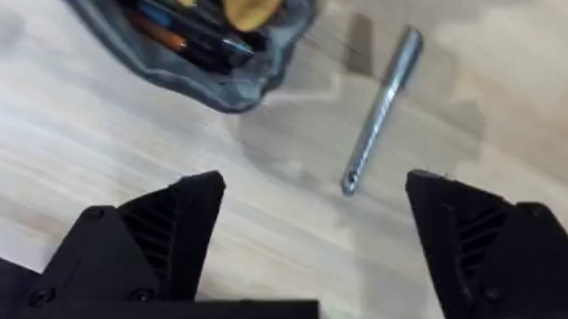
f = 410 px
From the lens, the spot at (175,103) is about 32.9 cm away.
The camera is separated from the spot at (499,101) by 30.3 cm.
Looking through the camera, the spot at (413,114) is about 31.3 cm away.
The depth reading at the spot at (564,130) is 30.6 cm.
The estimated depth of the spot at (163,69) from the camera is 23.7 cm.
